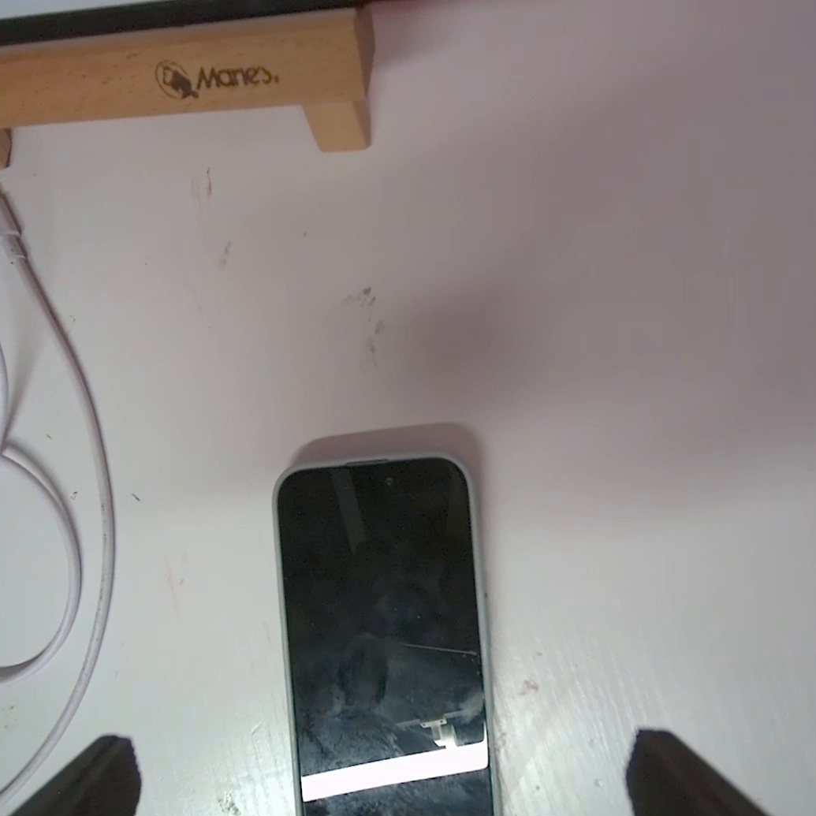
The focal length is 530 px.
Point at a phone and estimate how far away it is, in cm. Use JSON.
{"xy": [371, 520], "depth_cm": 19.1}
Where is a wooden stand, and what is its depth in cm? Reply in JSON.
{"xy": [303, 57], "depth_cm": 14.7}
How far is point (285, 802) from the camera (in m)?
0.21
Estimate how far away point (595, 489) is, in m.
0.19
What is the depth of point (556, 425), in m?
0.19
